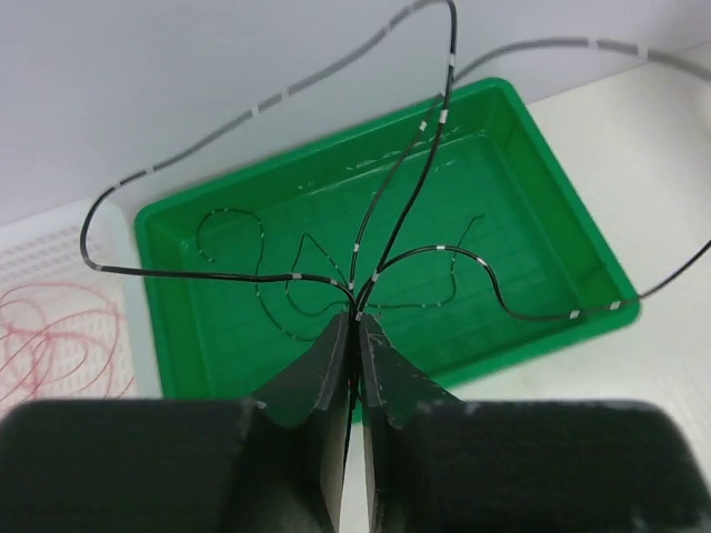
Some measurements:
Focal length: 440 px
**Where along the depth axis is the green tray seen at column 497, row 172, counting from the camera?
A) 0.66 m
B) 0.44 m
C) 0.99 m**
B)

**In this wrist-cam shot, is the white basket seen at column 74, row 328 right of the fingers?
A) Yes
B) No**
B)

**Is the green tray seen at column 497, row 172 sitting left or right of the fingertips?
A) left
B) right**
B)

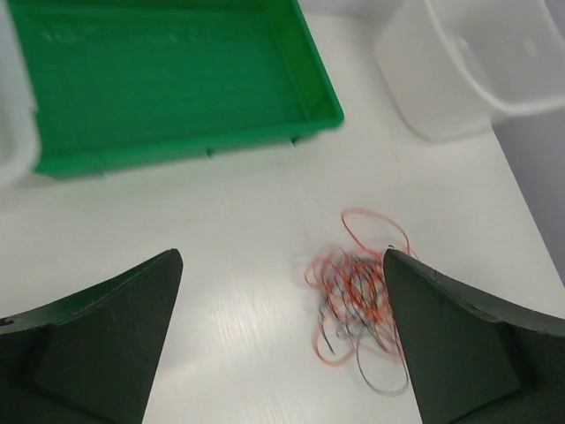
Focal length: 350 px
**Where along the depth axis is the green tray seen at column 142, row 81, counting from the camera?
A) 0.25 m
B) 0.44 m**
B)

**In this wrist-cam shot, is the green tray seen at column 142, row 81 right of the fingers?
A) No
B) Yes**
A)

